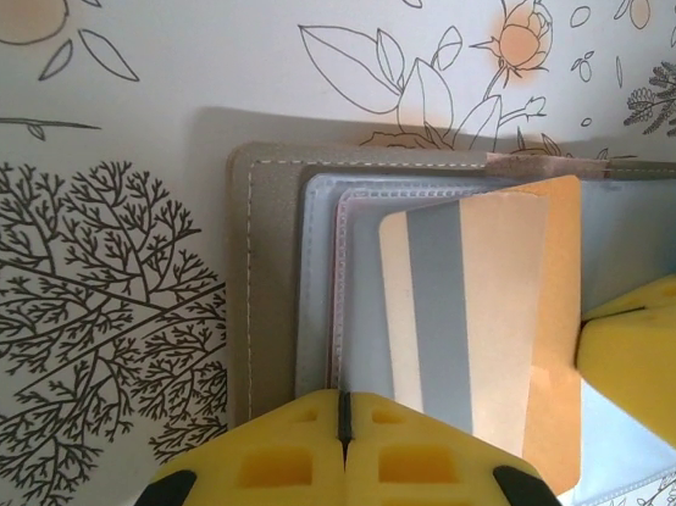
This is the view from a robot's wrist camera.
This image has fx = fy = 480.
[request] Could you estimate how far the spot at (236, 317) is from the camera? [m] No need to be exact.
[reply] 0.09 m
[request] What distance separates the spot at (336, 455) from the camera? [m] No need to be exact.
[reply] 0.07 m
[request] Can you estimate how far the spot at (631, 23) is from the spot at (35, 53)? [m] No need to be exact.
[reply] 0.15 m
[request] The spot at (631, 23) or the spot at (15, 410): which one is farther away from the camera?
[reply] the spot at (631, 23)
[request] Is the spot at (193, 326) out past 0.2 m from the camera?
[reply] no
